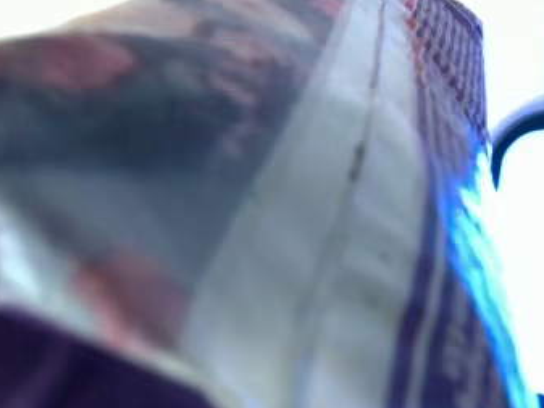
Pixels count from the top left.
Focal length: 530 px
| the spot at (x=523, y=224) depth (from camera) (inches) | 6 |
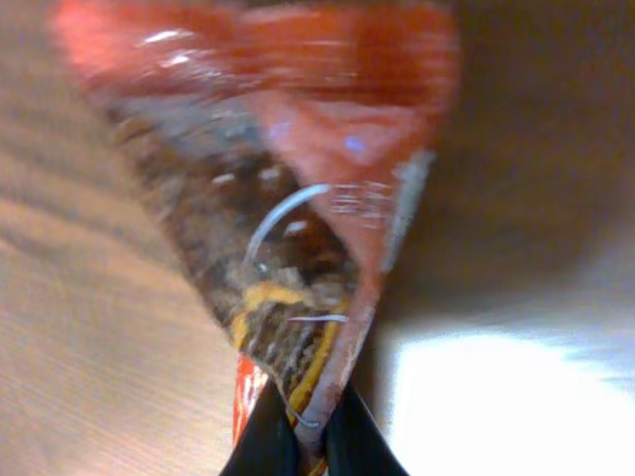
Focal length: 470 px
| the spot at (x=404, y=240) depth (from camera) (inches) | 4 |
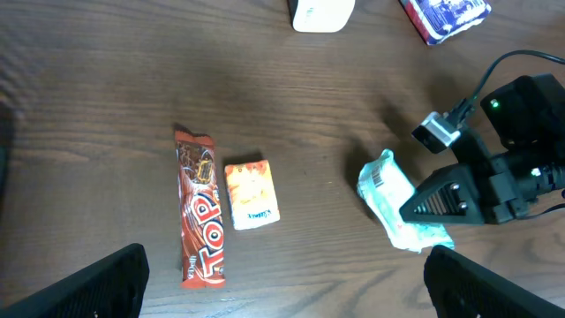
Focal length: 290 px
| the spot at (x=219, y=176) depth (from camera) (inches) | 14 |
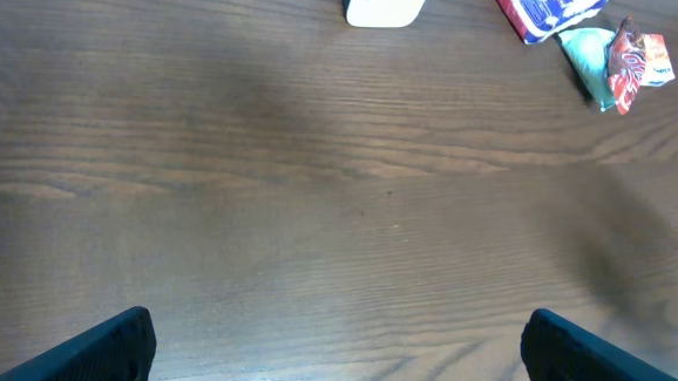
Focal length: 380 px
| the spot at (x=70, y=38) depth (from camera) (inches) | 14 |
